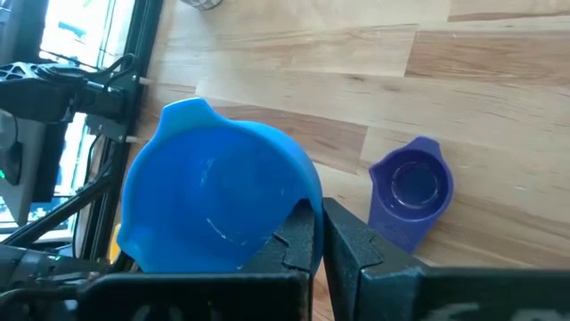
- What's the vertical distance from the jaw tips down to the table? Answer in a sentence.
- I'd estimate 0.141 meters.
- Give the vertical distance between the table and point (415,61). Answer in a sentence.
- It's 0.000 meters up.
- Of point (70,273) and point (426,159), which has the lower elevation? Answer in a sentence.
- It's point (426,159).
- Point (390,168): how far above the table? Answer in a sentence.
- Its height is 0.017 meters.
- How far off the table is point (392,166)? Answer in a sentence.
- Its height is 0.017 meters.
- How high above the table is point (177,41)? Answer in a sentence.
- Its height is 0.000 meters.
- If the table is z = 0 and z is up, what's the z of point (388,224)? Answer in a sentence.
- It's 0.020 meters up.
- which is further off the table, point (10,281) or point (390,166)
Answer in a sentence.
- Point (10,281) is higher.
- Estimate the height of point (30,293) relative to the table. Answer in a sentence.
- Its height is 0.178 meters.
